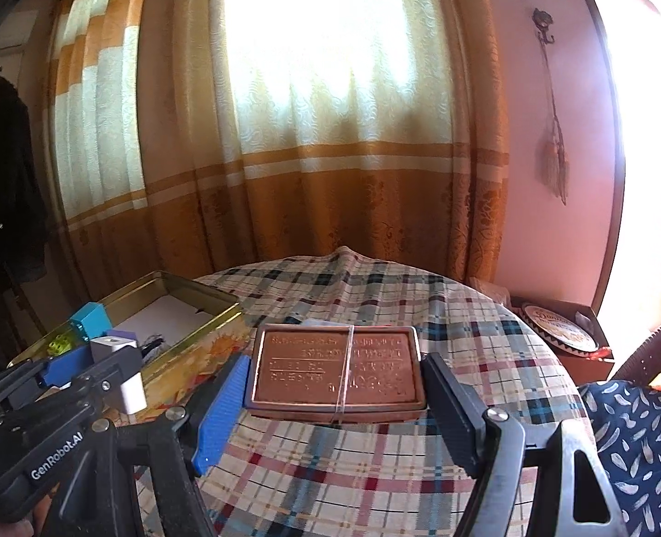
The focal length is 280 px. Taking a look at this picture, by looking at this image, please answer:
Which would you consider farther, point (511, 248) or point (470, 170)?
point (511, 248)

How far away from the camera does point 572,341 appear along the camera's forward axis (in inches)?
18.58

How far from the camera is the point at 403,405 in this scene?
0.097 metres

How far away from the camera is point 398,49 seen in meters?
0.509

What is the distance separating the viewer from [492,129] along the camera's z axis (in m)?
0.446

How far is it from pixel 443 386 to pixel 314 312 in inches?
9.92

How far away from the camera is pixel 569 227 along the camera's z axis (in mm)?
596

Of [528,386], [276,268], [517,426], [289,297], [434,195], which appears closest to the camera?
[517,426]

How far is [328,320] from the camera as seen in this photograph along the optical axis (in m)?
0.313

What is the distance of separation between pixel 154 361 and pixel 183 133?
0.701 metres

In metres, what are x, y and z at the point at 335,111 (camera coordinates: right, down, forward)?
(0.011, -0.379, 0.605)

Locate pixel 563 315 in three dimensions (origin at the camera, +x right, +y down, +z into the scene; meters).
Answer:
(0.701, 0.131, 0.627)

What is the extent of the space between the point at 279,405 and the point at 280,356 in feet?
0.073

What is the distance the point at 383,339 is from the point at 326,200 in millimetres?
567

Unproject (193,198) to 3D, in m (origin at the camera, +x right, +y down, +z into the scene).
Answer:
(-0.392, -0.205, 0.727)

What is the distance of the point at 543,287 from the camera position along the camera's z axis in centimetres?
68.7

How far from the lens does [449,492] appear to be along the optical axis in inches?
4.62

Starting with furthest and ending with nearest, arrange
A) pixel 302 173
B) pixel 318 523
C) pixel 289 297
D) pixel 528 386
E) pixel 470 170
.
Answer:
pixel 302 173, pixel 470 170, pixel 289 297, pixel 528 386, pixel 318 523

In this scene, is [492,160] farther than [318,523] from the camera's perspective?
Yes

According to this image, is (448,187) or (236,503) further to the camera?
(448,187)

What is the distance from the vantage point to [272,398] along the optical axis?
100mm

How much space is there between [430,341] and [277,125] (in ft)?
2.055

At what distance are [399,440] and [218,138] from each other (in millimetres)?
777
